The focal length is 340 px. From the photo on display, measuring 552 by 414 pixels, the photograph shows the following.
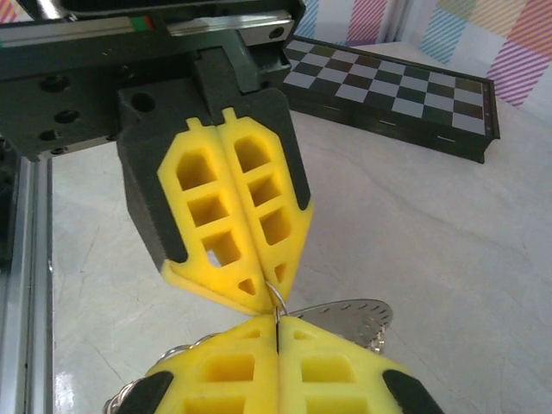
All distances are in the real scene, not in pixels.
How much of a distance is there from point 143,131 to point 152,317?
0.741 ft

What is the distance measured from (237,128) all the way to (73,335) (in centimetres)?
24.8

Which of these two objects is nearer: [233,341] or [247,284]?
[233,341]

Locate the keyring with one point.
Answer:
[346, 315]

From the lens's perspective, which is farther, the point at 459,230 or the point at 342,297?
the point at 459,230

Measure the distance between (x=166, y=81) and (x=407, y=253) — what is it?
0.306m

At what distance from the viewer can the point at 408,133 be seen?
464mm

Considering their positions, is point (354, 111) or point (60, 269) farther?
point (354, 111)

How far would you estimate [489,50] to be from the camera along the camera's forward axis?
0.603 metres

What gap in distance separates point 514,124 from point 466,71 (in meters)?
0.179

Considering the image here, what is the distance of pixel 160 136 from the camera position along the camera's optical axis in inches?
3.52

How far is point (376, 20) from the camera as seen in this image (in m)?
0.764

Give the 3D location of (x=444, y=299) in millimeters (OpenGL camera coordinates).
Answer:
(157, -83, -306)

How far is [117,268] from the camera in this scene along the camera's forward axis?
0.304 m

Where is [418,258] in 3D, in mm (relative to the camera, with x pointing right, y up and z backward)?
(146, -50, -337)

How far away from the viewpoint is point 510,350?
27.7cm

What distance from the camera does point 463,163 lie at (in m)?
0.450

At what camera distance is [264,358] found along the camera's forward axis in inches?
2.68
